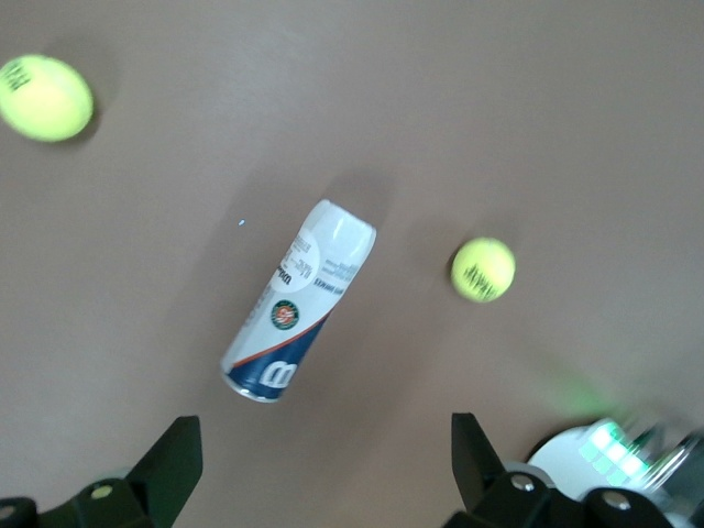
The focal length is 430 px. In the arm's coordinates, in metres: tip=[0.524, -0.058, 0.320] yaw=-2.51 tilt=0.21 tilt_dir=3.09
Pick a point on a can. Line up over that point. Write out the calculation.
Can: pixel (326, 255)
Where the gripper would land: (296, 262)
Error right in the picture ~ 0.028 m
Error up in the picture ~ 0.007 m
Picture right, in the arm's axes = (cos(yaw), sin(yaw)) = (cos(-2.51), sin(-2.51)) = (-0.807, -0.590)
Picture up, in the arm's axes = (-sin(yaw), cos(yaw)) = (0.590, -0.807)
Move = error right * picture right + error up * picture up = 0.028 * (-0.807, -0.590) + 0.007 * (0.590, -0.807) = (-0.018, -0.022) m
Goal = tip + move = (0.524, -0.058) + (-0.018, -0.022) = (0.506, -0.080) m
Distance to move = sqrt((-0.018)**2 + (-0.022)**2) = 0.028 m
Already lined up (within 0.02 m)? 0.028 >= 0.02, so no
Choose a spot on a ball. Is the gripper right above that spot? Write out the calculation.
Ball: pixel (45, 96)
Where the gripper would land: (296, 262)
Error right in the picture ~ -0.200 m
Error up in the picture ~ 0.151 m
Picture right, in the arm's axes = (cos(yaw), sin(yaw)) = (cos(-2.51), sin(-2.51)) = (-0.807, -0.590)
Picture up, in the arm's axes = (-sin(yaw), cos(yaw)) = (0.590, -0.807)
Move = error right * picture right + error up * picture up = -0.200 * (-0.807, -0.590) + 0.151 * (0.590, -0.807) = (0.250, -0.004) m
Goal = tip + move = (0.524, -0.058) + (0.250, -0.004) = (0.774, -0.062) m
Distance to move = sqrt(0.250**2 + (-0.004)**2) = 0.250 m
Lined up (within 0.02 m)? 0.250 >= 0.02, so no
